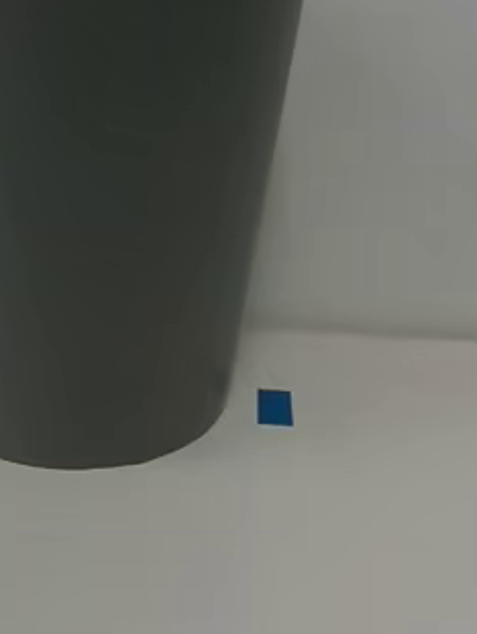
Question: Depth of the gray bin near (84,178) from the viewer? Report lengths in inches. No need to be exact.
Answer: Somewhere near 12 in.

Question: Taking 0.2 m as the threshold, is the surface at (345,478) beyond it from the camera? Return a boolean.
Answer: true

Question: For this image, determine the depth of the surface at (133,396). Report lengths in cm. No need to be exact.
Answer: It's roughly 36 cm from the lens.

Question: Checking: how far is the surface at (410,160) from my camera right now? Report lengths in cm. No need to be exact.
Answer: Somewhere near 50 cm.

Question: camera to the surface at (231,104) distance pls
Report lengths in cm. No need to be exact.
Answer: Maybe 32 cm.

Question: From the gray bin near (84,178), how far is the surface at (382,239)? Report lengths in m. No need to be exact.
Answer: Roughly 0.26 m.

